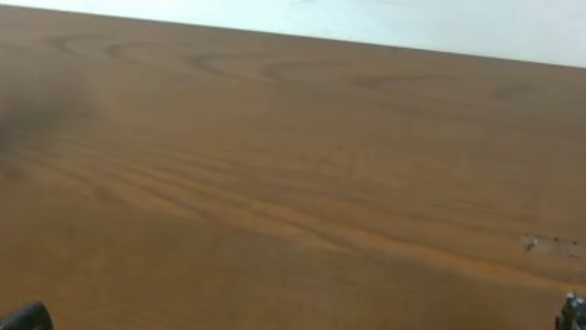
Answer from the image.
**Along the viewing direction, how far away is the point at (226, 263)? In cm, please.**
approximately 31.1 centimetres

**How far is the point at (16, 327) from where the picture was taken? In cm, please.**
approximately 8.5 centimetres

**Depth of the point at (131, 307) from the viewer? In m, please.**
approximately 0.283 metres

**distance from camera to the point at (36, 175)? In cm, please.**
approximately 39.0 centimetres

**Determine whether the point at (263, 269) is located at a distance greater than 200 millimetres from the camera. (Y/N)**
Y

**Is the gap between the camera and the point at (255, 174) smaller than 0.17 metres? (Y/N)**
N

